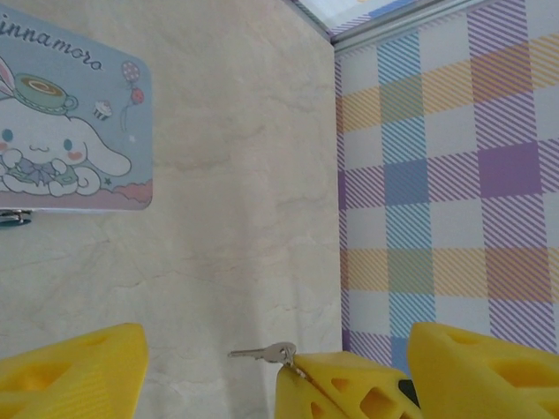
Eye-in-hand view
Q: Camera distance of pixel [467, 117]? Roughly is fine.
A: The camera is 65 cm from pixel [467, 117].
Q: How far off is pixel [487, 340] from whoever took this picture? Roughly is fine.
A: Approximately 8 cm.
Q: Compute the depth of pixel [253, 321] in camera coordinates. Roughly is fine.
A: The depth is 49 cm.
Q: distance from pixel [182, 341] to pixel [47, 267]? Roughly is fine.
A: It comes to 17 cm.
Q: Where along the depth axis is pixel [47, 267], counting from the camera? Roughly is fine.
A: Around 29 cm.
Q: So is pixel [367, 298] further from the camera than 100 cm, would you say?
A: no
